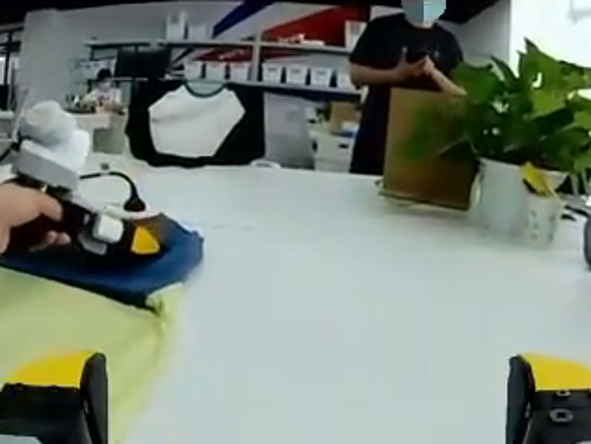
Ranking pixel (x=580, y=0) and pixel (x=116, y=327) by distance from the camera, which comes out farther?
Answer: pixel (x=580, y=0)
Pixel (x=391, y=19) is how far from the camera, in m?
Answer: 1.57
Give me the depth of pixel (x=56, y=415). In m, please.
Answer: 0.07
Is pixel (x=157, y=136) nearer the camera than pixel (x=277, y=67) is? Return a boolean.
Answer: True
Estimate the true distance between pixel (x=116, y=327) and pixel (x=580, y=0). In m, please.
Answer: 3.54
